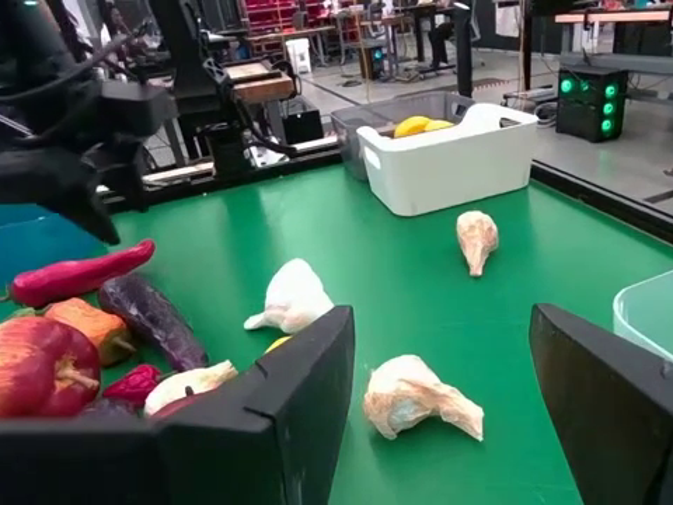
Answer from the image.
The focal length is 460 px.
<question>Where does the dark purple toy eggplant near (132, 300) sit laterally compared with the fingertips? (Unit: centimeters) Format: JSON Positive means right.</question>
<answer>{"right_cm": -21.6}</answer>
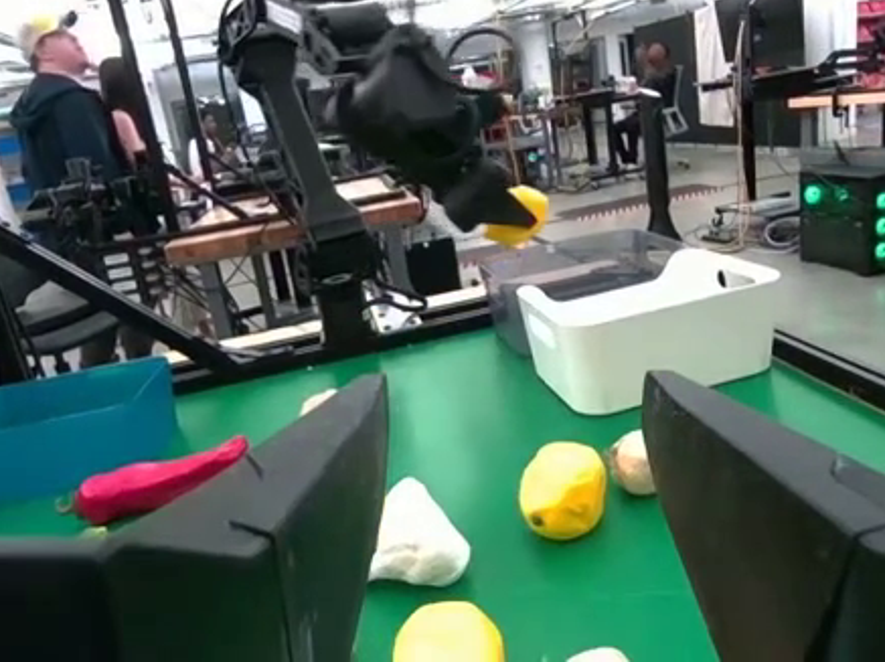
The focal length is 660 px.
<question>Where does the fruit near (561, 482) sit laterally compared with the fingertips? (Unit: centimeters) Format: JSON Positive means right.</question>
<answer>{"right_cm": 5.7}</answer>
